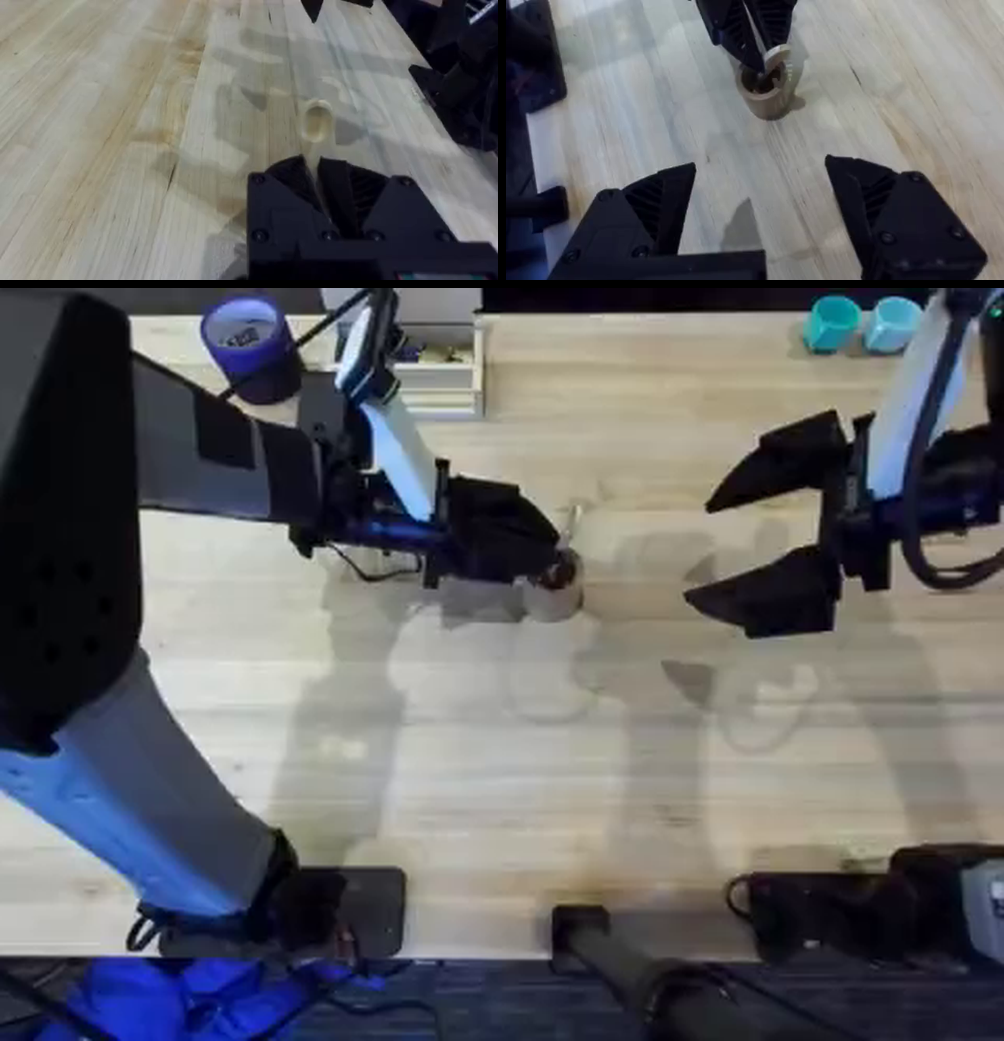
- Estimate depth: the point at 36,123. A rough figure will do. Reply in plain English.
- The point at 36,123 sits about 26 centimetres away.
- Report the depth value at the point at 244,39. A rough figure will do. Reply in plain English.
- The point at 244,39 sits about 46 centimetres away.
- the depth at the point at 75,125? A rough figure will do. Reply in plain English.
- Maybe 27 centimetres.
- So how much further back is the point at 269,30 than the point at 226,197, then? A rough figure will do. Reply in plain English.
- The point at 269,30 is 25 centimetres farther back.
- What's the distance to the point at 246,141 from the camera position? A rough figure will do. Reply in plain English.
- Around 31 centimetres.
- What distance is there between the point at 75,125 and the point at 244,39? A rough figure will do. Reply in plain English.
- Estimated: 29 centimetres.
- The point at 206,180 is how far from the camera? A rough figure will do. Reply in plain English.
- Maybe 26 centimetres.
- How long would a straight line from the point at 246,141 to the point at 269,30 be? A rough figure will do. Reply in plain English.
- My estimate is 28 centimetres.
